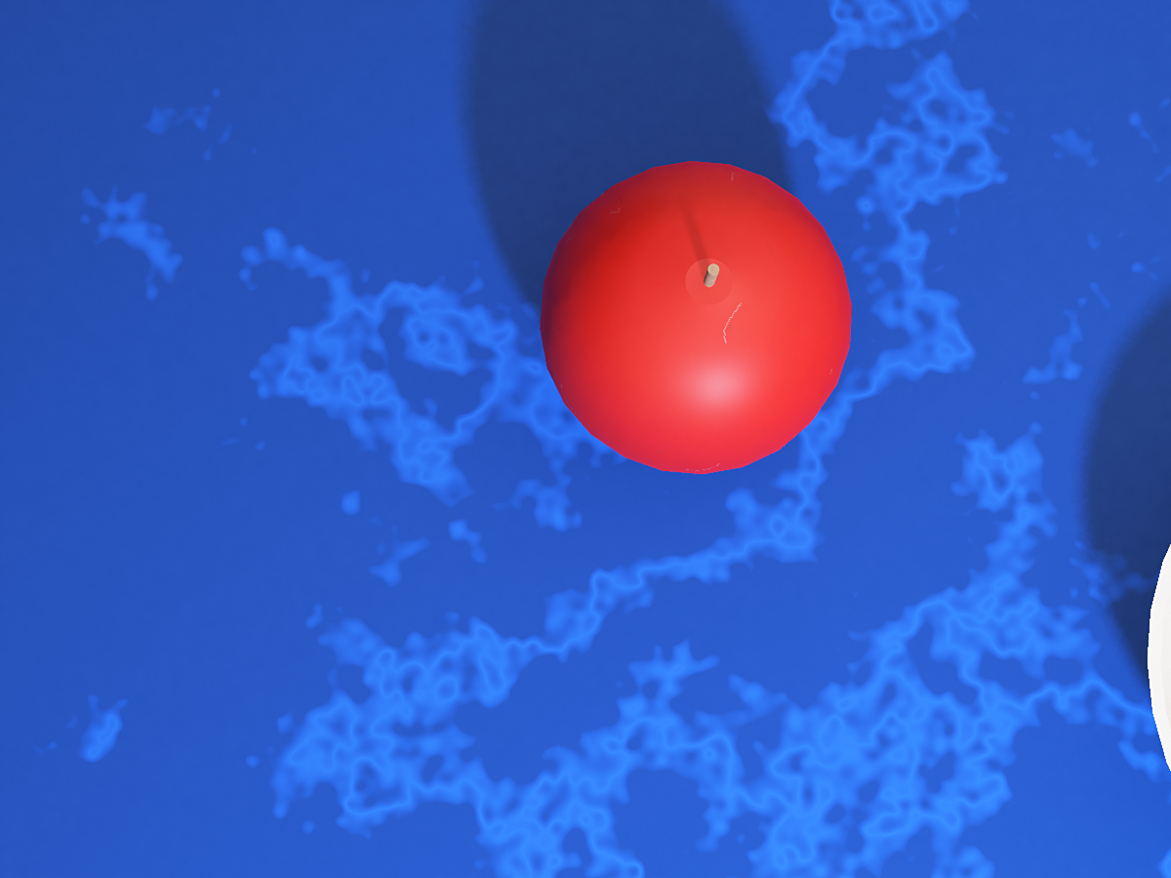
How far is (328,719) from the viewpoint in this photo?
51.0 centimetres

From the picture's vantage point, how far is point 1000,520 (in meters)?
0.526

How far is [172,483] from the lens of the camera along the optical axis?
1.704 feet

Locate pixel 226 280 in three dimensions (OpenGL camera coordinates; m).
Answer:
(-0.090, 0.040, -0.529)

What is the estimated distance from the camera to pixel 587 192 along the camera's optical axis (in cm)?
53.7

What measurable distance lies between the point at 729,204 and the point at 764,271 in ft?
0.059

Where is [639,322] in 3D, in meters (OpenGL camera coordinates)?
(0.012, 0.026, -0.465)

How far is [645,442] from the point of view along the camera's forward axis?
0.479 metres

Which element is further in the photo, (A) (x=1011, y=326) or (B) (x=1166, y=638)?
(A) (x=1011, y=326)

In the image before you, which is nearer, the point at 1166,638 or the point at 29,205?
the point at 1166,638

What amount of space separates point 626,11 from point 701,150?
42mm

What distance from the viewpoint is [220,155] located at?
535 millimetres

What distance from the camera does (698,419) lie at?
0.471 metres

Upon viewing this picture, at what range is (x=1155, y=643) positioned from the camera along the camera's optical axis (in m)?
0.483

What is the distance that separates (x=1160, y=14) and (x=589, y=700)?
23.3 centimetres

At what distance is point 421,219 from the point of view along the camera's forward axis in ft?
1.752

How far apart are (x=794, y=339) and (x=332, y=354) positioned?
0.407 feet

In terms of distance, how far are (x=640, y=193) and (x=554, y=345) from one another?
0.130 feet

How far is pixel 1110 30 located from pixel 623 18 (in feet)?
0.418

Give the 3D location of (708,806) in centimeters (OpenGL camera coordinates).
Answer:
(3.0, -8.9, -51.0)
